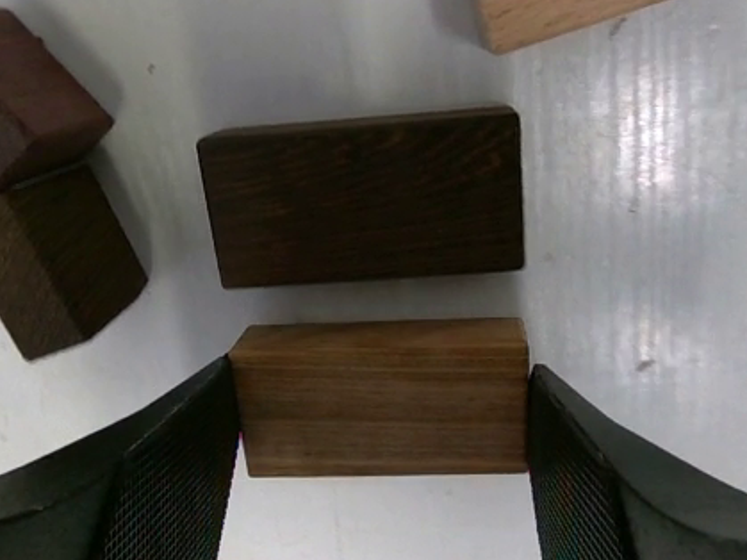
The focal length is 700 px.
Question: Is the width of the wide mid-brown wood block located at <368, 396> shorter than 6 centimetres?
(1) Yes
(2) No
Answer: (1) Yes

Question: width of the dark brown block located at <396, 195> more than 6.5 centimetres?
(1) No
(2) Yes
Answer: (1) No

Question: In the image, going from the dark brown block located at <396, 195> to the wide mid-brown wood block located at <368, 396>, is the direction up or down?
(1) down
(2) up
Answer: (1) down

